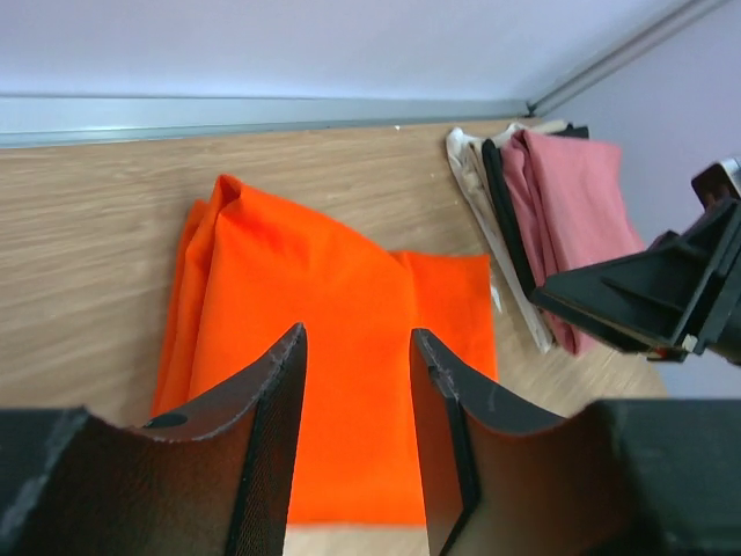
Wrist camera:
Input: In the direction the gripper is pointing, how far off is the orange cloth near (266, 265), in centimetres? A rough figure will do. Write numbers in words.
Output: Nine centimetres
